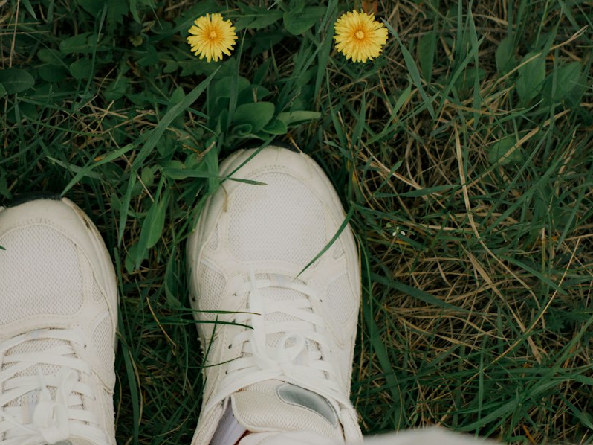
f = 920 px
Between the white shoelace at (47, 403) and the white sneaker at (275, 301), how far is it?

It comes to 15.4 centimetres.

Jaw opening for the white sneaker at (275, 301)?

Around 10.5 centimetres, I'd say.

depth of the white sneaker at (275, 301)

The depth is 58.5 centimetres.

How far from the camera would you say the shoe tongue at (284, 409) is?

Estimated at 53.3 centimetres.

